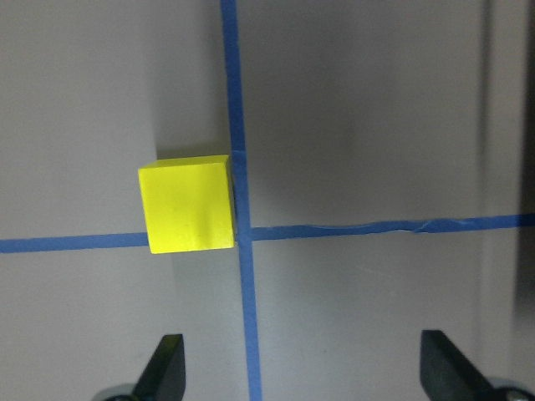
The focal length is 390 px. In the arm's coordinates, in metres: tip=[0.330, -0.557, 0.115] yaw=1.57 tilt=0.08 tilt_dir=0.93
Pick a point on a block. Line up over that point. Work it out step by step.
Block: pixel (186, 192)
Where the gripper would land: (276, 252)
Error right in the image ≈ -0.055 m
Error up in the image ≈ 0.053 m
Image right, in the arm's axes = (cos(yaw), sin(yaw)) = (cos(1.57), sin(1.57)) = (0.001, 1.000)
Image up, in the arm's axes = (-sin(yaw), cos(yaw)) = (-1.000, 0.001)
Move = error right × image right + error up × image up = -0.055 × (0.001, 1.000) + 0.053 × (-1.000, 0.001) = (-0.053, -0.055) m
New position = tip + move = (0.330, -0.557) + (-0.053, -0.055) = (0.277, -0.612) m
Length of the move = √((-0.053)² + (-0.055)²) = 0.076 m
Lined up before the move (within 0.02 m)? 0.076 ≥ 0.02, so no
